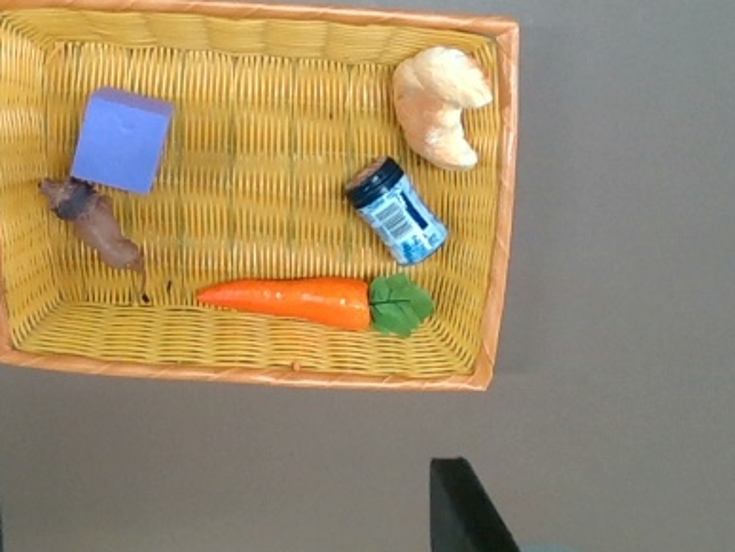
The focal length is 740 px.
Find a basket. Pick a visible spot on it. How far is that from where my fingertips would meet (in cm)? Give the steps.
Where the fingertips would meet: pixel (217, 471), depth ≈ 16.4 cm
Basket: pixel (281, 88), depth ≈ 58.4 cm
Forward = object depth − fingertip depth = 58.4 − 16.4 = 42.0 cm
Right of the fingertips ≈ 2.3 cm
Down from the fingertips ≈ -15.2 cm
Total distance = √(forward² + right² + down²) = √(42.0² + 2.3² + (-15.2)²) = 44.7 cm
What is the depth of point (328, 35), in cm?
53.5
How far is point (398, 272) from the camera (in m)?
0.602
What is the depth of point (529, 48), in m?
0.581
